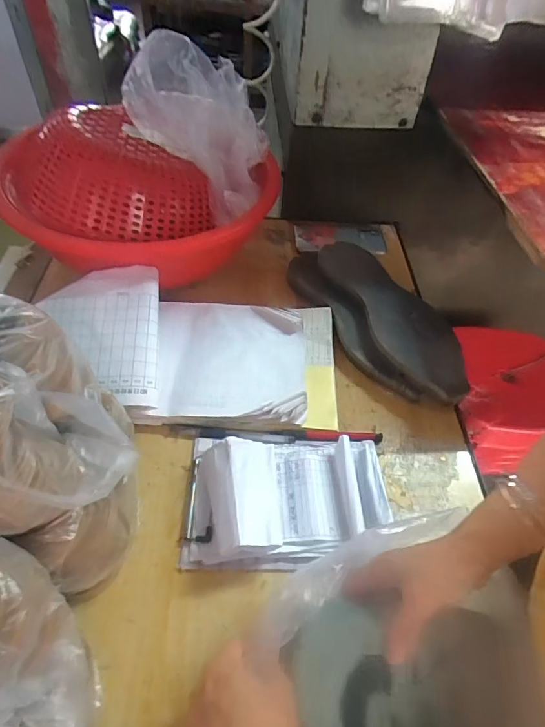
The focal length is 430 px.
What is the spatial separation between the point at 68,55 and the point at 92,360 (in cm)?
219.3

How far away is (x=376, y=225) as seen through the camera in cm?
86.0

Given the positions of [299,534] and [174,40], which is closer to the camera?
[299,534]

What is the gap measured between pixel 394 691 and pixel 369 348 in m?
0.369

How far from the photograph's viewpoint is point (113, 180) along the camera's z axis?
0.531 meters

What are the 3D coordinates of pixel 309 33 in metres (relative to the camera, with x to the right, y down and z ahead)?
(0.050, -0.441, 0.575)

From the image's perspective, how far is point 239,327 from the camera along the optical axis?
1.976 ft

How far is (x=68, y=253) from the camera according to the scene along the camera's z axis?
20.86 inches

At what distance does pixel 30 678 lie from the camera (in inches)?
10.19

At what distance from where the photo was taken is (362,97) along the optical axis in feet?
2.131

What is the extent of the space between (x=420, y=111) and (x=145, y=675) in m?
0.816

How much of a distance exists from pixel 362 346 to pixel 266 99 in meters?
0.785

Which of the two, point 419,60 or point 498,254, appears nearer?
point 419,60

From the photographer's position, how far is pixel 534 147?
0.605m

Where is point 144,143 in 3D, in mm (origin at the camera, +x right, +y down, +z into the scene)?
(-173, -300, 584)

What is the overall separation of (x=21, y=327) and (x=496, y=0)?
0.654 meters

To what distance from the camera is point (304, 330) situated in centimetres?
62.5

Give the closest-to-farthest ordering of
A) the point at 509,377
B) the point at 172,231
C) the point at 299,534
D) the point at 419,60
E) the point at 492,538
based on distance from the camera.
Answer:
the point at 492,538 < the point at 299,534 < the point at 172,231 < the point at 419,60 < the point at 509,377

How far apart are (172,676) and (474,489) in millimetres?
362

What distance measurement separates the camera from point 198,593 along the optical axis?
0.418 meters

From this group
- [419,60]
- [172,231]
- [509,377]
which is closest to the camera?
[172,231]

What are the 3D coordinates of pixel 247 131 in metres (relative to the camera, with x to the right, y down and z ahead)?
(-0.036, -0.341, 0.631)

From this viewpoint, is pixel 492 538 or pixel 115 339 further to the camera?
pixel 115 339
